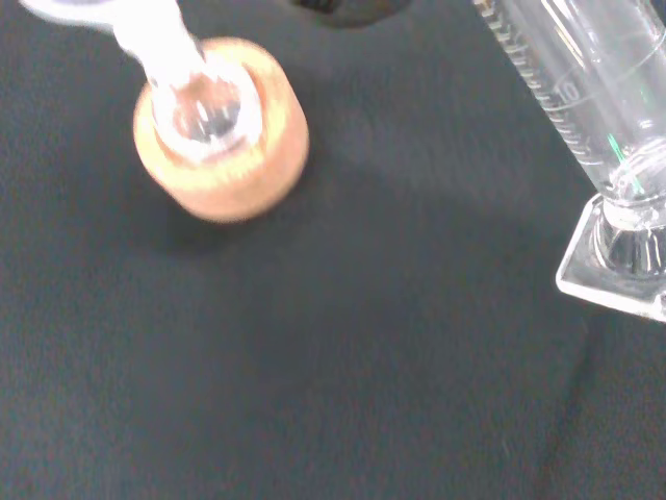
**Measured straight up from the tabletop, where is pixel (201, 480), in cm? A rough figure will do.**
It's 0 cm up.

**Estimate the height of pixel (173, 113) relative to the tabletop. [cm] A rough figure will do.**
It's 5 cm up.

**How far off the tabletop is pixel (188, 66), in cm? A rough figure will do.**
It's 6 cm up.

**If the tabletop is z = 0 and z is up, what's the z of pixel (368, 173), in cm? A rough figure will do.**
It's 0 cm up.

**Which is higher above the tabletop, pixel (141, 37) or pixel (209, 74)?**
It's pixel (141, 37).

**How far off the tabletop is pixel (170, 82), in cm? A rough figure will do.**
Its height is 6 cm.

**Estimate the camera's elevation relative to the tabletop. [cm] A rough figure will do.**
The camera is at 27 cm.

